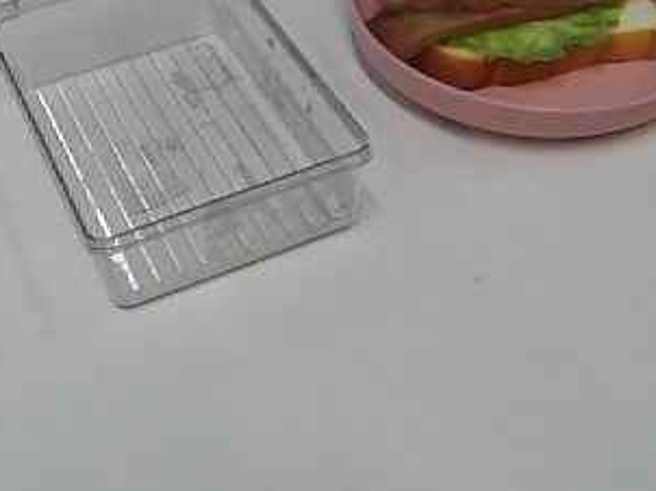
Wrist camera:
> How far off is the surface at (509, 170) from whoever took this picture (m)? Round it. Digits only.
0.53
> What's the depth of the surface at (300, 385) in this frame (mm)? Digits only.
445
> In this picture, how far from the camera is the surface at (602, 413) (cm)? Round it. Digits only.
43
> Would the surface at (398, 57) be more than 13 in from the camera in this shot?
yes
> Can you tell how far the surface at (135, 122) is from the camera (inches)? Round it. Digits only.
22
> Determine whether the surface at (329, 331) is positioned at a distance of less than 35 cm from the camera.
no
